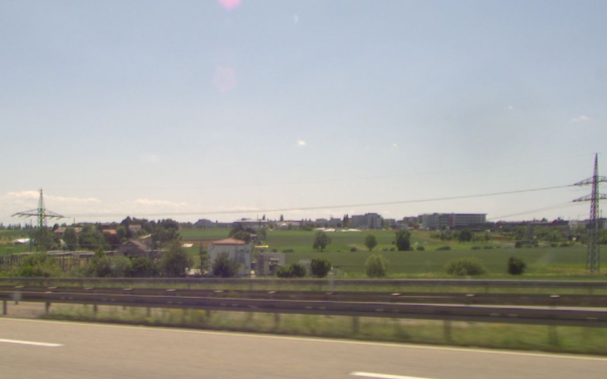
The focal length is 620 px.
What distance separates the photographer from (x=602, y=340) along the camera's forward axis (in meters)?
12.7

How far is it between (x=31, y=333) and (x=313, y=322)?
6.80m

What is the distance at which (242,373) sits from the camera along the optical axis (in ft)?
28.8

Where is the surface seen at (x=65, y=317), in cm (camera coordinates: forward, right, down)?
(1708, -697, 356)

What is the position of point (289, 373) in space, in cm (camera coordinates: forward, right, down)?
(884, -21, 256)

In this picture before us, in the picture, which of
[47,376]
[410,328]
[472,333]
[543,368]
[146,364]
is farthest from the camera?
[410,328]

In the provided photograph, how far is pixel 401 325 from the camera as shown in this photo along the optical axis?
15004mm

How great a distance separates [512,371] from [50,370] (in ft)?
22.7

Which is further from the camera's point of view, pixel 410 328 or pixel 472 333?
pixel 410 328

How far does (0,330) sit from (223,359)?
6931 millimetres

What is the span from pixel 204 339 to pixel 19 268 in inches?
1395

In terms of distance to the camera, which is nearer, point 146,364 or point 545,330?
point 146,364

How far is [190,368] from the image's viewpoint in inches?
356

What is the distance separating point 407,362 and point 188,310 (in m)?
7.49

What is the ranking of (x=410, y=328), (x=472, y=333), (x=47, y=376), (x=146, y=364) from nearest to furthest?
(x=47, y=376), (x=146, y=364), (x=472, y=333), (x=410, y=328)

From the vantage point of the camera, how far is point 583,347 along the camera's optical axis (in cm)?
1210

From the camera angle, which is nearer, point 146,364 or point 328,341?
point 146,364

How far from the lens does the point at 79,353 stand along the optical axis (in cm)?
1032

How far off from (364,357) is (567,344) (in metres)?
4.20

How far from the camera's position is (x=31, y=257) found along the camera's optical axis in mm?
43867

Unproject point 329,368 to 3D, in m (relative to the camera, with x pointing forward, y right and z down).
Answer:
(9.45, 0.38, 2.64)

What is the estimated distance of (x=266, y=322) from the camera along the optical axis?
1553cm

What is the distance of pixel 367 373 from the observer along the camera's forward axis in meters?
9.01
